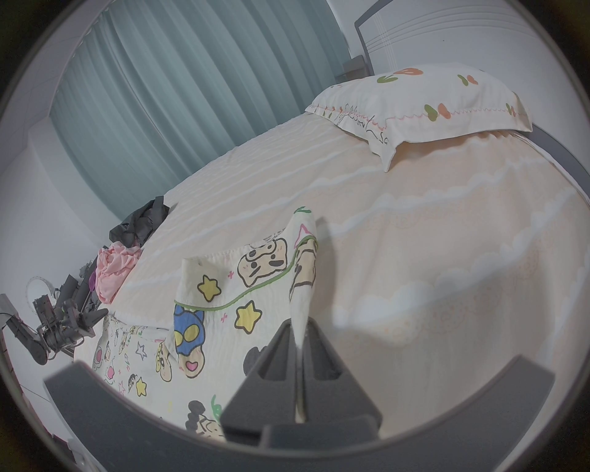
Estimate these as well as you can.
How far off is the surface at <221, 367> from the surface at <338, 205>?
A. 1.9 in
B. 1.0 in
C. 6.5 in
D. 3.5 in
C
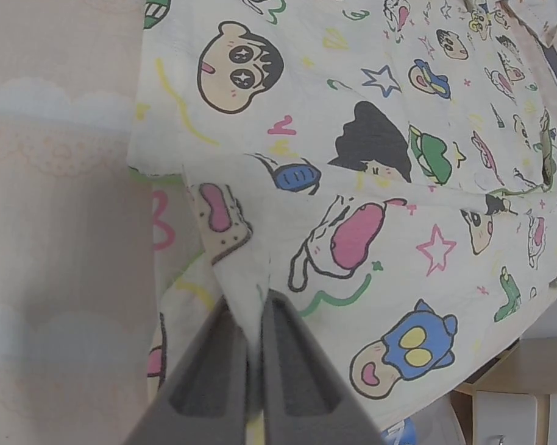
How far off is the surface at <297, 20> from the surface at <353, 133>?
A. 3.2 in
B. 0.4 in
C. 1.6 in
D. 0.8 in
A
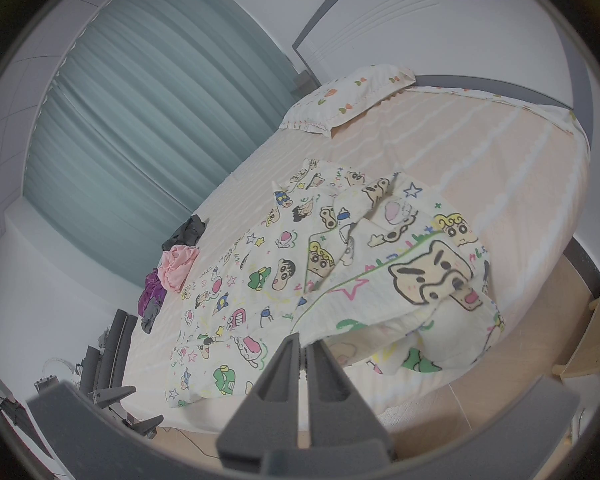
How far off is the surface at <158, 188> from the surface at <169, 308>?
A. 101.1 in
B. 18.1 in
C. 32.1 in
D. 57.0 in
D
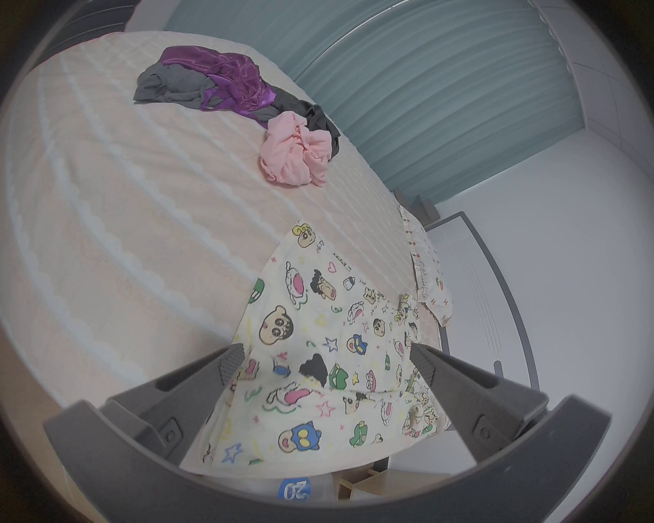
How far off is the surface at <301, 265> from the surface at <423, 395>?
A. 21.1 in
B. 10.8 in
A
